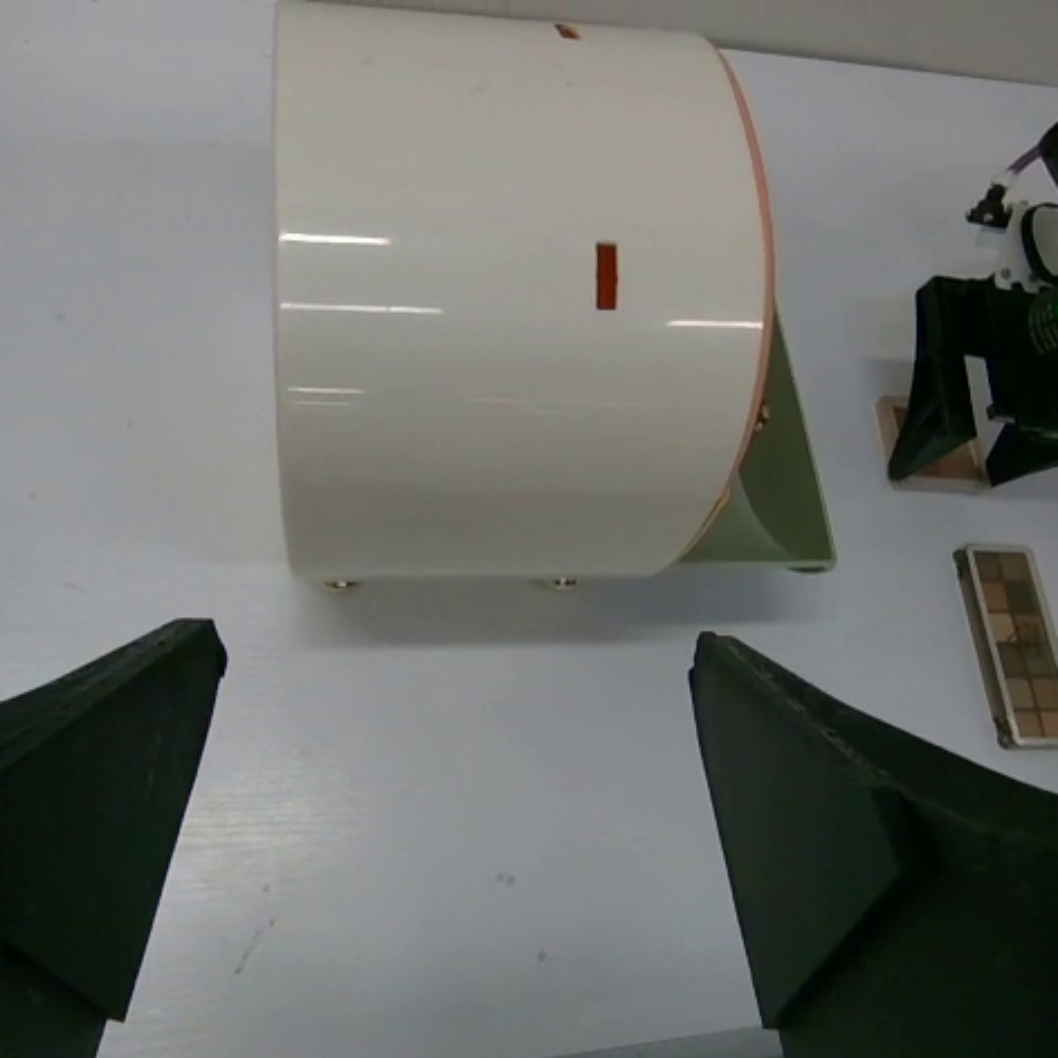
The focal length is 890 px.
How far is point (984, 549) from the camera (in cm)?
57.0
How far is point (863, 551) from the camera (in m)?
0.557
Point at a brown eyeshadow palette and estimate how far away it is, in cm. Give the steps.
Pixel: (1027, 686)
Edges: (987, 545), (1043, 746)
Span in pixels = √((1043 − 987)² + (746 − 545)²) = 209 px
Actual span ≈ 12.9 cm
Distance from the camera = focal length × actual span / span in pixels = 890 × 12.9 / 209 = 54.9 cm
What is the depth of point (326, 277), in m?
0.276
